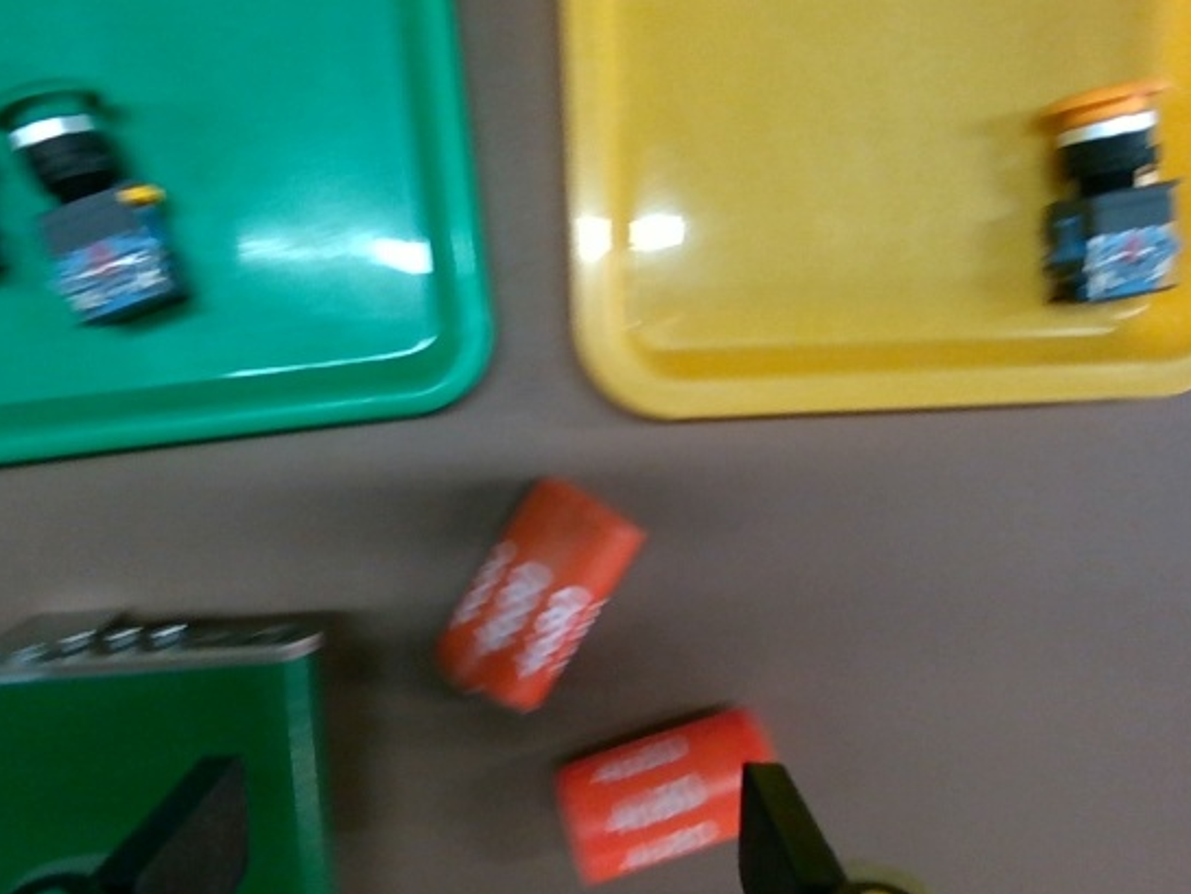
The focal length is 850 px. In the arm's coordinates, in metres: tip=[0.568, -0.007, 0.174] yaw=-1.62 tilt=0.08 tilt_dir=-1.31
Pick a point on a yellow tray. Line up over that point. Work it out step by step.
Yellow tray: pixel (901, 385)
Going straight down, the gripper lands at: (492, 599)
Gap right in the picture ≈ 0.156 m
Gap up in the picture ≈ 0.078 m
Picture right, in the arm's axes = (cos(yaw), sin(yaw)) = (cos(-1.62), sin(-1.62)) = (-0.049, -0.999)
Picture up, in the arm's axes = (-sin(yaw), cos(yaw)) = (0.999, -0.049)
Move = gap right · picture right + gap up · picture up = 0.156 · (-0.049, -0.999) + 0.078 · (0.999, -0.049) = (0.070, -0.160) m
New position = tip + move = (0.568, -0.007) + (0.070, -0.160) = (0.638, -0.167) m
Length of the move = √(0.070² + (-0.160)²) = 0.175 m
Lined up before the move (within 0.02 m)? 0.175 ≥ 0.02, so no
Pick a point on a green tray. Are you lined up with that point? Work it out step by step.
Green tray: pixel (289, 394)
Going straight down, the gripper lands at: (492, 599)
Gap right in the picture ≈ -0.074 m
Gap up in the picture ≈ 0.076 m
Picture right, in the arm's axes = (cos(yaw), sin(yaw)) = (cos(-1.62), sin(-1.62)) = (-0.049, -0.999)
Picture up, in the arm's axes = (-sin(yaw), cos(yaw)) = (0.999, -0.049)
Move = gap right · picture right + gap up · picture up = -0.074 · (-0.049, -0.999) + 0.076 · (0.999, -0.049) = (0.080, 0.070) m
New position = tip + move = (0.568, -0.007) + (0.080, 0.070) = (0.648, 0.063) m
Length of the move = √(0.080² + 0.070²) = 0.106 m
Lined up (within 0.02 m)? 0.106 ≥ 0.02, so no
